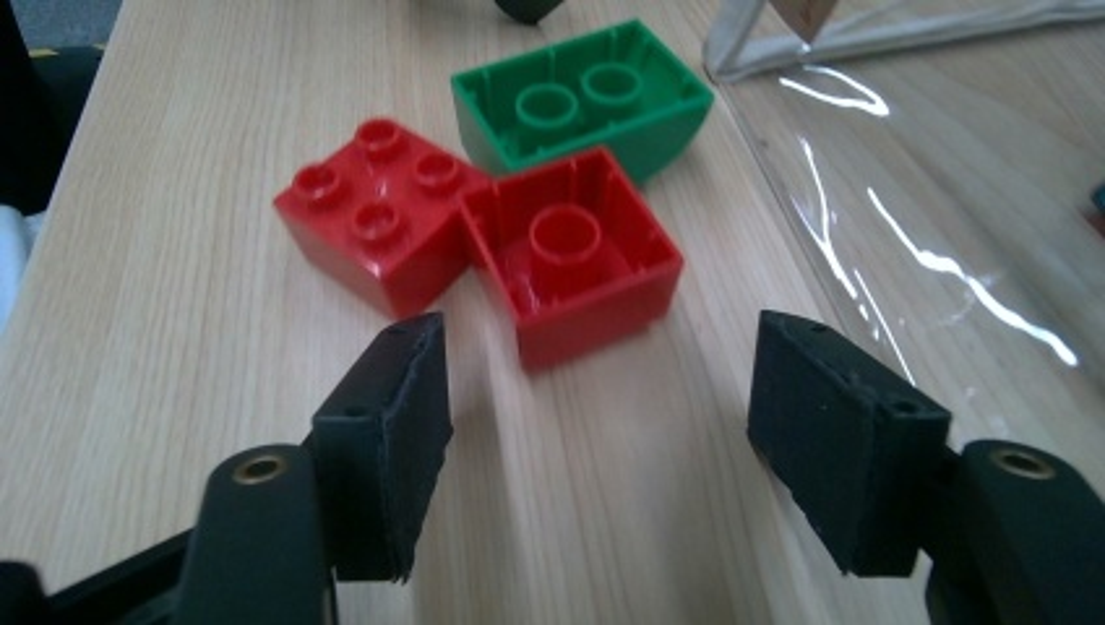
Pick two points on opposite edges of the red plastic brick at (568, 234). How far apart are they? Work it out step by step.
Real size ~ 3.5 cm
Edges: (540, 168), (612, 339)
Size in the image = sqrt((612 - 540)**2 + (339 - 168)**2) = 186 px
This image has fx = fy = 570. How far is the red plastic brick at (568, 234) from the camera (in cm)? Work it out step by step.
Distance from the camera = focal length * real size / size in the image = 570 * 3.5 / 186 = 10.7 cm
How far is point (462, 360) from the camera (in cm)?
11.3
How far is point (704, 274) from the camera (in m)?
0.123
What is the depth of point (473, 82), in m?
0.122
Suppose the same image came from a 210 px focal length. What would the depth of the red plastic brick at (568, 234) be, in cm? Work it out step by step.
Distance from the camera = focal length * real size / size in the image = 210 * 3.5 / 186 = 4.0 cm
